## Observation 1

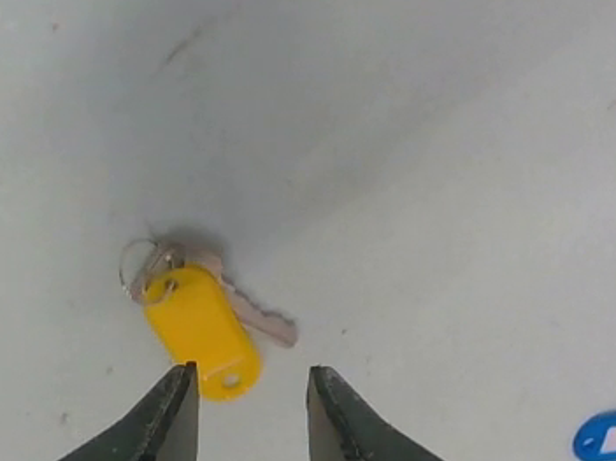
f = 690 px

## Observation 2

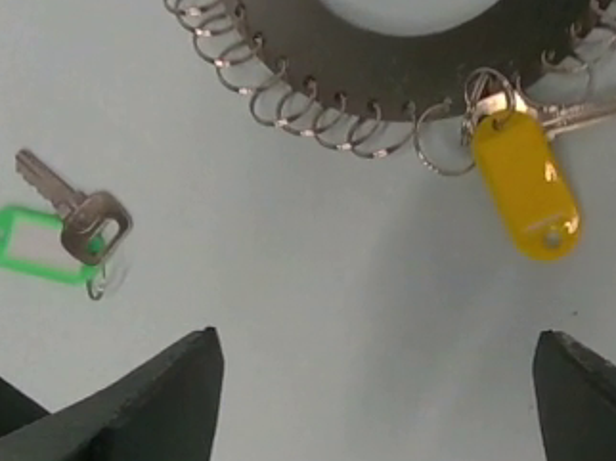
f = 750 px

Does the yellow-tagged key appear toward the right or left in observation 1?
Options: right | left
left
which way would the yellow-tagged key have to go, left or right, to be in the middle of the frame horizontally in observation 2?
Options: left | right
left
